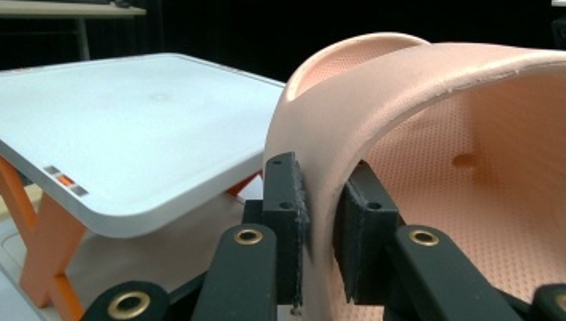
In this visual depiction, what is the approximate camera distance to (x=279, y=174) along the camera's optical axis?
92 mm

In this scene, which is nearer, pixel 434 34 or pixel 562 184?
pixel 562 184

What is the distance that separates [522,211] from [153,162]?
19.2cm

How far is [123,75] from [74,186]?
202 mm

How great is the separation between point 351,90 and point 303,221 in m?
0.041

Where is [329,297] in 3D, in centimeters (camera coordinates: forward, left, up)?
(8.7, -1.2, -3.4)

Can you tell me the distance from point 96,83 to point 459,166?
296 millimetres

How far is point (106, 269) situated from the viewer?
32.9 centimetres

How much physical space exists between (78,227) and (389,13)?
133.4 cm

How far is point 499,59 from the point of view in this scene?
0.282 feet

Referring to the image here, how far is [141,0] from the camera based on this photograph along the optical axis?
1850mm

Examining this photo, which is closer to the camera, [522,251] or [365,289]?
[365,289]

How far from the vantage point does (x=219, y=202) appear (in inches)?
17.55

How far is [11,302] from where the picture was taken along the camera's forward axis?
0.297 m

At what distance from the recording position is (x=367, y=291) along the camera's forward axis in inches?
3.04

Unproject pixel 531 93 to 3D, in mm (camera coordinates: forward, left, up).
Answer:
(131, -95, 26)

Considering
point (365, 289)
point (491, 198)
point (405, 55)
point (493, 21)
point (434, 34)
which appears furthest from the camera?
point (434, 34)

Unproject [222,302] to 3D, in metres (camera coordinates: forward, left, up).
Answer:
(0.053, 0.009, -0.022)

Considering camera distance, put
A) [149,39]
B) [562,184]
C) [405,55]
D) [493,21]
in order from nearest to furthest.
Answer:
1. [405,55]
2. [562,184]
3. [493,21]
4. [149,39]

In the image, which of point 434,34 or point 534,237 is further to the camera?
point 434,34

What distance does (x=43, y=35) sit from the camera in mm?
1792

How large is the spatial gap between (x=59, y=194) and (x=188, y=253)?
0.209 meters

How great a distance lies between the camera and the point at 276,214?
76mm
